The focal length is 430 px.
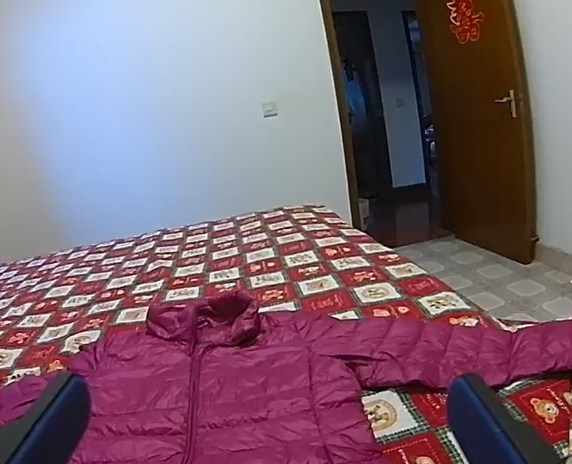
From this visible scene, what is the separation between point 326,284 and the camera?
0.885 meters

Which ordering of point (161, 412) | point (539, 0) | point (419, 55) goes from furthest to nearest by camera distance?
1. point (419, 55)
2. point (539, 0)
3. point (161, 412)

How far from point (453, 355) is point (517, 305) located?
5.360 ft

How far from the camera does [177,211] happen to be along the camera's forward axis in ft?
8.270

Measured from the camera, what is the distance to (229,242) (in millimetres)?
1325

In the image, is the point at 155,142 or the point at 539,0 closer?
the point at 539,0

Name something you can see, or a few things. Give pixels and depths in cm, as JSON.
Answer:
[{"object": "brown door", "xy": [474, 91], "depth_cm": 242.5}]

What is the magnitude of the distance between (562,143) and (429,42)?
1275mm

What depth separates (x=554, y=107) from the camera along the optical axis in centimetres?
188.0

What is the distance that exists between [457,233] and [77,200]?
8.570 ft

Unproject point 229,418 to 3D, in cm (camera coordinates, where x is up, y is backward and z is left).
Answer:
(-21.7, -46.5, 6.5)

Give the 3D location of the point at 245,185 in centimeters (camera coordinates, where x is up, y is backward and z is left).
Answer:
(28.3, -259.7, 24.7)

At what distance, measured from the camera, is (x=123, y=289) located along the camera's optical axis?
102.9 centimetres

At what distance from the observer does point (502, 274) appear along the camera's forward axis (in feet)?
7.411

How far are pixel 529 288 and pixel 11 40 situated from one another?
3.297m

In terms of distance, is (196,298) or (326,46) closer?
(196,298)

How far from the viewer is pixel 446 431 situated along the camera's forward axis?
0.399 m

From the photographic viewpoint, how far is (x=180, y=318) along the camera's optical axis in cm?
70.4
